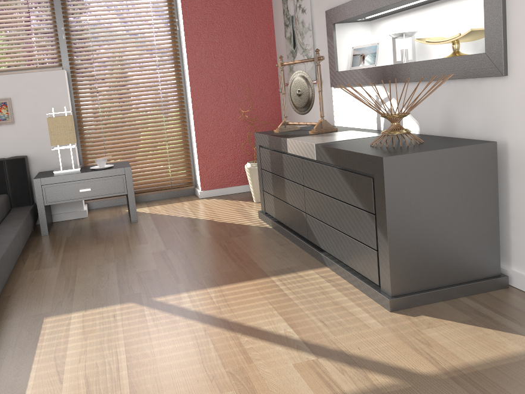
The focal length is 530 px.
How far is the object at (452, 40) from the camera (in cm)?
255.2
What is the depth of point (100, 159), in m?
4.011
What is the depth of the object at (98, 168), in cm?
404.0
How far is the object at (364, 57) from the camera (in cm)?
339.1
